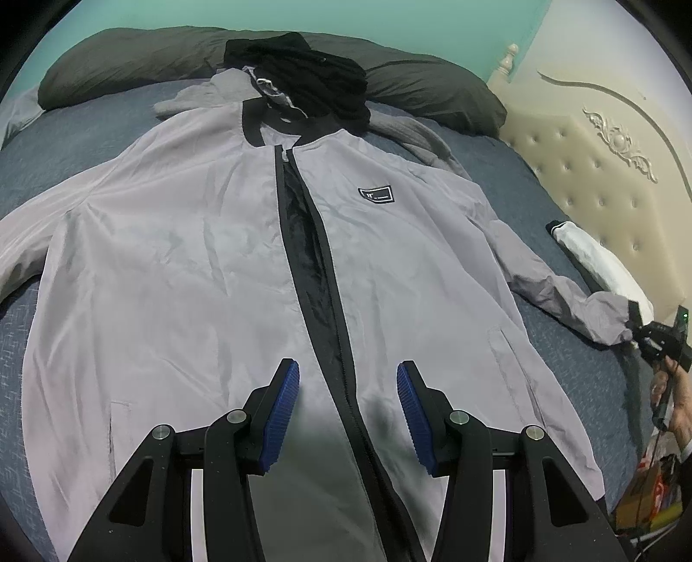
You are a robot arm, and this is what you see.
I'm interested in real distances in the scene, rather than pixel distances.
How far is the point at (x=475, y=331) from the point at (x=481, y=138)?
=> 92.3 centimetres
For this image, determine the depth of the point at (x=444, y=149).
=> 45.7 centimetres
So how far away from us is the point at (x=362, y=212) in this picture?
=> 27.3 centimetres
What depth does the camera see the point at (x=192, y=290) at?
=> 16.5 centimetres
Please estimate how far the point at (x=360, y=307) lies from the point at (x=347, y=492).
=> 13.7 centimetres
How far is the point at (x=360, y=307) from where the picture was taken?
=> 21.1 centimetres
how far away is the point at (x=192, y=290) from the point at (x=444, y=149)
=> 52.2 centimetres
